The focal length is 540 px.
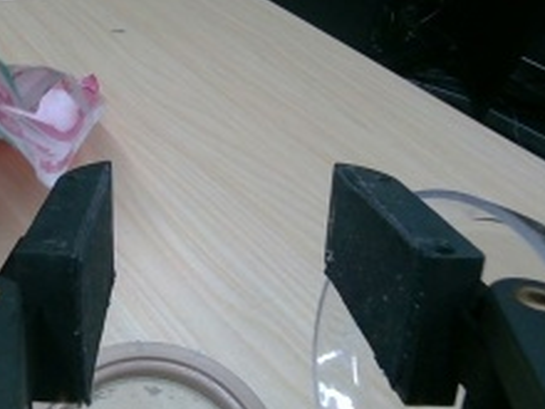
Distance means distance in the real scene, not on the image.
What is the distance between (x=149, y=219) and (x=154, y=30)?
0.262 meters

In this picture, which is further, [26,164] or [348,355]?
[26,164]

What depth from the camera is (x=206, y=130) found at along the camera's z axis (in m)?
0.419

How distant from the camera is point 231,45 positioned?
53.5 centimetres

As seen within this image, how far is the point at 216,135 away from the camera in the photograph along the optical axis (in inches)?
16.42

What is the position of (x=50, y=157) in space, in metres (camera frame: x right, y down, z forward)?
(-0.120, -0.025, 0.275)

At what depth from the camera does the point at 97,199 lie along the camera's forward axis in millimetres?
84

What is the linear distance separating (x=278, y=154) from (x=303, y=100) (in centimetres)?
9.2

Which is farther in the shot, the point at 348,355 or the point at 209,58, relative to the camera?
the point at 209,58

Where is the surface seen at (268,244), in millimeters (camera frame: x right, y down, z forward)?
(-4, 25, 346)

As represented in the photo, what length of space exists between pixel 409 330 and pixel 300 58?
49.8cm

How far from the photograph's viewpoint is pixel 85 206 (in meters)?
0.080

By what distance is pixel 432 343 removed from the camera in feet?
0.258

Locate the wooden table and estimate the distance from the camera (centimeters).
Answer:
(209, 83), 47.2 centimeters

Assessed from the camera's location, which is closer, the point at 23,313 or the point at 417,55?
the point at 23,313

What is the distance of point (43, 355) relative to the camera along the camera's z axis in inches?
2.77

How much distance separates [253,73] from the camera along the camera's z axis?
50.3cm

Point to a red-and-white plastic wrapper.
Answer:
(26, 102)

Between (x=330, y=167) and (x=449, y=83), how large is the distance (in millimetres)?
1625
